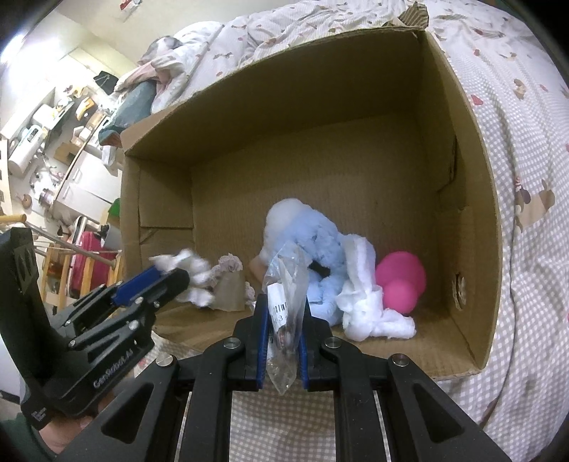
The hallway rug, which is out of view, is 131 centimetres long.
Prompt: 9.1 cm — is the pink ball at pixel [402, 281] closer than that to the camera? Reply YES or NO.
Response: NO

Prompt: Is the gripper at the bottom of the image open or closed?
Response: The gripper is closed on a piece of clear plastic.

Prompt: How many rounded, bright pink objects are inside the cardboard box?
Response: One

Prompt: the depth at point [318, 189]?
Response: 19.2 cm

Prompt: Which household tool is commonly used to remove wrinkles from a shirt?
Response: A clothes iron

Prompt: i need the depth for point [215, 245]
Response: 24.9 cm

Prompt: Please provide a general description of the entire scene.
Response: An open cardboard box rests on a pale patterned fabric and holds several soft-looking items, including a fluffy light blue one, along with a rounded pink object. A black gripper reaches into the view with a piece of clear plastic at its fingers. A cluttered area of the room is visible in the background at the upper left.

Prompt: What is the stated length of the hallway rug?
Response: The hallway rug is stated to be 131 centimetres long.

Prompt: Can you tell if the fluffy blue plush at pixel [313, 245] is more than 8.1 cm away from the camera? Reply YES or NO.
Response: YES

